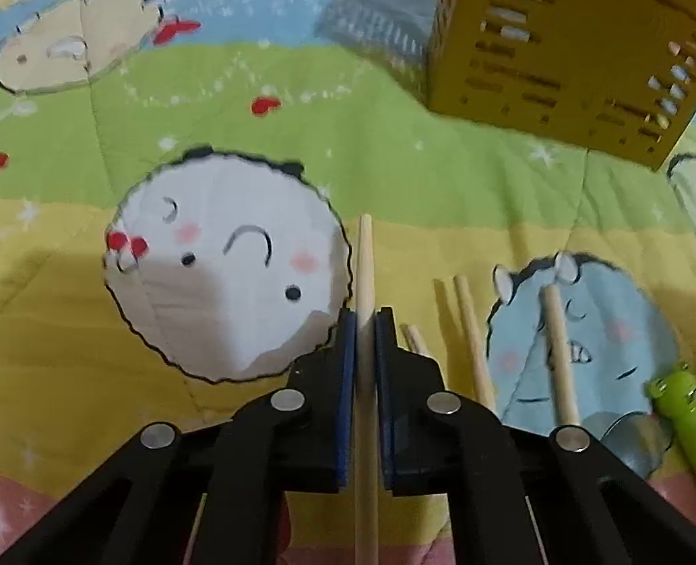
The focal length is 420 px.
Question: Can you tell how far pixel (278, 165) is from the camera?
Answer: 16.6 cm.

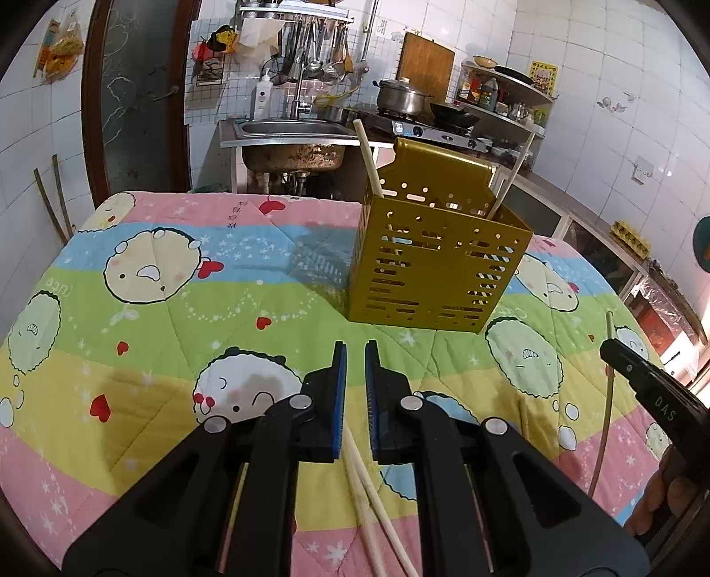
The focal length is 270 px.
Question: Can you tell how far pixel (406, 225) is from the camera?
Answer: 20.4 cm.

